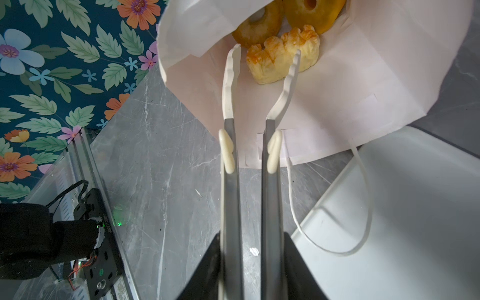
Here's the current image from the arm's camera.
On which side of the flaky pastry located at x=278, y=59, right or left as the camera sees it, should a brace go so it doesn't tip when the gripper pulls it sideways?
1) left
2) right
1
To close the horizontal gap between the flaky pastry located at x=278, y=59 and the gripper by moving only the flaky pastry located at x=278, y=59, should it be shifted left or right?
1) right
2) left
2
